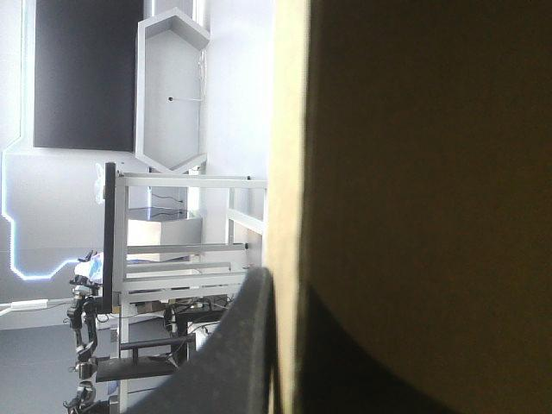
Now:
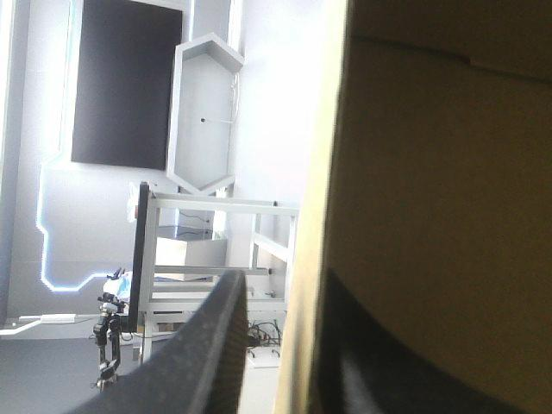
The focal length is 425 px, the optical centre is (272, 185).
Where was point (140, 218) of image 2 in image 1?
[108, 198]
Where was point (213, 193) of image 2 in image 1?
[185, 172]
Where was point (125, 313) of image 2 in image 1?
[99, 295]
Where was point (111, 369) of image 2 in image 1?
[88, 351]
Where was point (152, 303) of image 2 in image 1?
[126, 282]
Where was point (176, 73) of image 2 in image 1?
[140, 50]
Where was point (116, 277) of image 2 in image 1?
[87, 259]
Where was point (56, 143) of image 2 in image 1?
[17, 128]
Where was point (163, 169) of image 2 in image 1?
[131, 150]
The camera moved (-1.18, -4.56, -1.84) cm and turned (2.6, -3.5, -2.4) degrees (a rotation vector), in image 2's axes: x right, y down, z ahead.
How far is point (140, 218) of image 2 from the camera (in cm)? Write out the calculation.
Match in image 1: (108, 198)
Lens distortion: small
Without the rotation = (108, 198) rotated by (-2.6, 3.5, 2.4) degrees = (136, 211)
Parallax in y = 211 - 218 = -7 px, too small to triangulate
Depth by eye ≈ 243.6 cm
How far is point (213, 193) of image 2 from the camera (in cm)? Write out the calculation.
Match in image 1: (185, 172)
Lens distortion: small
Without the rotation = (185, 172) rotated by (-2.6, 3.5, 2.4) degrees = (212, 188)
Parallax in y = 188 - 193 = -5 px, too small to triangulate
Depth by eye ≈ 552.1 cm
